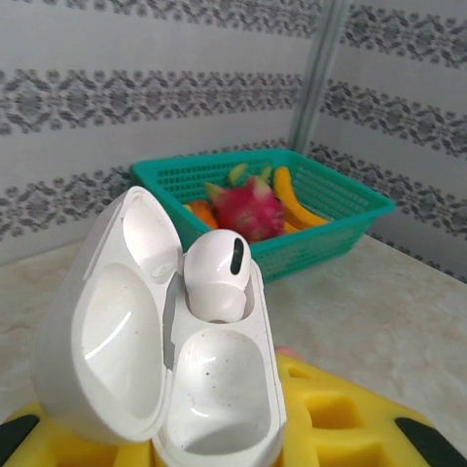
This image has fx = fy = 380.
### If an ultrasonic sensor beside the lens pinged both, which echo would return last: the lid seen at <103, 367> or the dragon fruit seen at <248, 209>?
the dragon fruit

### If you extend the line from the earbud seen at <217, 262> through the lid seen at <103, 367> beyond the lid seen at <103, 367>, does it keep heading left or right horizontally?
left

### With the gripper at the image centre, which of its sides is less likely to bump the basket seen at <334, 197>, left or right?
left

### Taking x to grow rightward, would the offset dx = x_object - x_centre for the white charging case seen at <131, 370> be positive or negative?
negative

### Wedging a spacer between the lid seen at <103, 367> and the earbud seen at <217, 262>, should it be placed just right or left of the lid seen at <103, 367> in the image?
right

